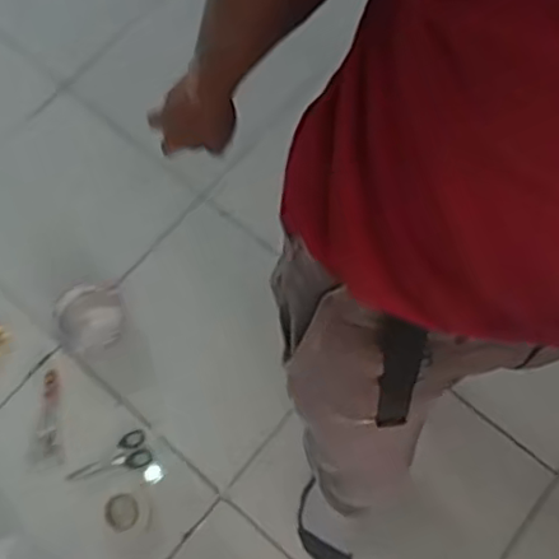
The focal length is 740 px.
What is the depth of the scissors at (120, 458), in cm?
130.9
